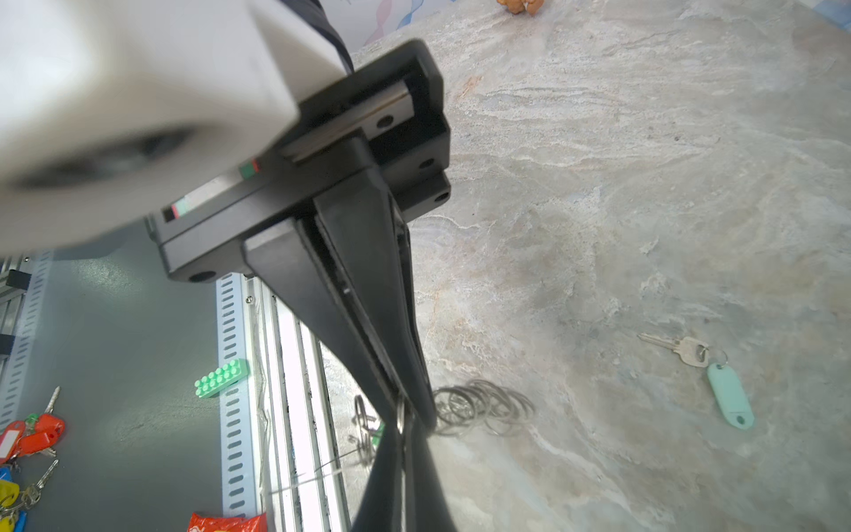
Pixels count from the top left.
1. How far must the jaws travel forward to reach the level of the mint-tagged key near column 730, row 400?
12.2 cm
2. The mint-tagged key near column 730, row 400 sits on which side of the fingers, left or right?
right
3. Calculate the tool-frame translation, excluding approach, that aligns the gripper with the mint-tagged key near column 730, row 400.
right by 27.9 cm, down by 12.4 cm
